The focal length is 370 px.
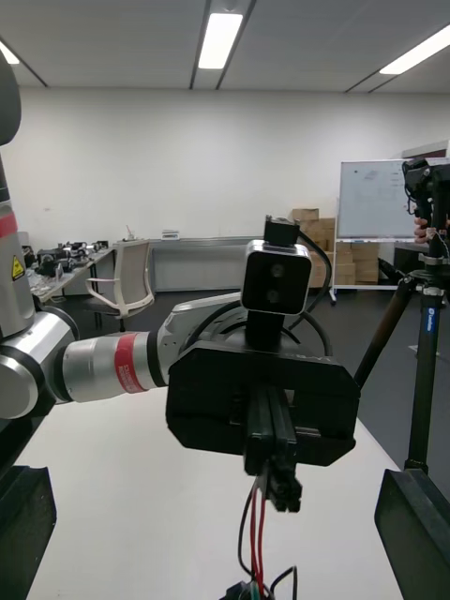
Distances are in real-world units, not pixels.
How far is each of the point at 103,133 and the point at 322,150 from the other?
9.114ft

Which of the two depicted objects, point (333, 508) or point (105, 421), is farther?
point (105, 421)

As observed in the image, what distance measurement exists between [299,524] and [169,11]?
370.5 cm

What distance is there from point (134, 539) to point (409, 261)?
5046 mm

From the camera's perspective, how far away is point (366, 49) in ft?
12.423

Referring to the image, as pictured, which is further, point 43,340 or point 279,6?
point 279,6

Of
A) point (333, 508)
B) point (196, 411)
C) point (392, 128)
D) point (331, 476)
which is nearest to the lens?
point (196, 411)

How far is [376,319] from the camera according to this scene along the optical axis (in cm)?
401.3

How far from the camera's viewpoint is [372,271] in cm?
476.1

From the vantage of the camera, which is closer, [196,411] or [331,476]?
[196,411]

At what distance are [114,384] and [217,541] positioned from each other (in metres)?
0.303

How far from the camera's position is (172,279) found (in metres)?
5.148

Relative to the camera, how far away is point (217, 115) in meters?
4.615

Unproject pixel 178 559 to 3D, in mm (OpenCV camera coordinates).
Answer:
(-57, 355, 501)

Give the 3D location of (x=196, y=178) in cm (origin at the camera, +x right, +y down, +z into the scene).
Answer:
(-29.8, -155.7, 468.1)

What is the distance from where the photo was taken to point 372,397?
2.478 meters

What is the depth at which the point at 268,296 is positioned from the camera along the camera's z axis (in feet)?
0.781

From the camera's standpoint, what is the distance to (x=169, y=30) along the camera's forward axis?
3.286 meters

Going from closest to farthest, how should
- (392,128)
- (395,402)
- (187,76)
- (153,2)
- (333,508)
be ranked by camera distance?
1. (333,508)
2. (395,402)
3. (153,2)
4. (187,76)
5. (392,128)

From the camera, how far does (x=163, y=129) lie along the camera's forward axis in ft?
14.969

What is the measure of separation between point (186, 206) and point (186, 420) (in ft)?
15.413

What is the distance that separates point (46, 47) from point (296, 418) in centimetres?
442.1

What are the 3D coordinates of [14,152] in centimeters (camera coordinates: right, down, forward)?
(-248.4, -180.1, 441.5)
